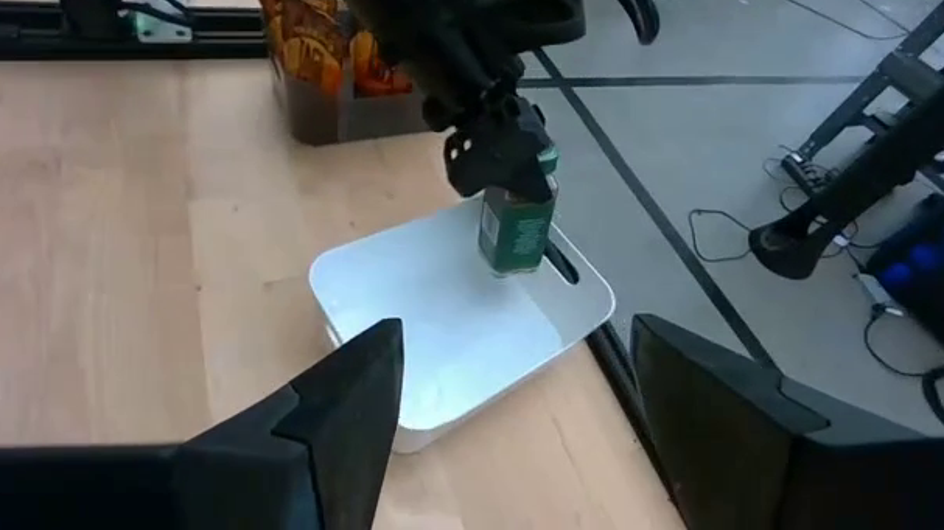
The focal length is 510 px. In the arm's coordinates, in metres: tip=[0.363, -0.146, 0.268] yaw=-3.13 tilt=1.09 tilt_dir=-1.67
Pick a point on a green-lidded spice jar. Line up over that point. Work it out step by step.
Green-lidded spice jar: pixel (515, 224)
Going straight down, the gripper lands: below the image
Gap right in the image ≈ 0.057 m
Gap up in the image ≈ 0.190 m
Image right, in the arm's axes = (cos(yaw), sin(yaw)) = (cos(-3.13), sin(-3.13)) = (-1.000, -0.012)
Image up, in the arm's axes = (-sin(yaw), cos(yaw)) = (0.012, -1.000)
Move = gap right * image right + gap up * image up = 0.057 * (-1.000, -0.012) + 0.190 * (0.012, -1.000) = (-0.055, -0.191) m
Goal = tip + move = (0.363, -0.146) + (-0.055, -0.191) = (0.308, -0.337) m
Distance to move = sqrt((-0.055)^2 + (-0.191)^2) = 0.199 m
Lined up before moving (within 0.02 m)? 0.199 >= 0.02, so no
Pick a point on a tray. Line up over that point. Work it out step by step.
Tray: pixel (490, 325)
Going straight down, the gripper lands: below the image
Gap right in the image ≈ 0.064 m
Gap up in the image ≈ 0.171 m
Image right, in the arm's axes = (cos(yaw), sin(yaw)) = (cos(-3.13), sin(-3.13)) = (-1.000, -0.012)
Image up, in the arm's axes = (-sin(yaw), cos(yaw)) = (0.012, -1.000)
Move = gap right * image right + gap up * image up = 0.064 * (-1.000, -0.012) + 0.171 * (0.012, -1.000) = (-0.062, -0.172) m
Goal = tip + move = (0.363, -0.146) + (-0.062, -0.172) = (0.301, -0.318) m
Distance to move = sqrt((-0.062)^2 + (-0.172)^2) = 0.183 m
Lined up before moving (within 0.02 m)? 0.183 >= 0.02, so no
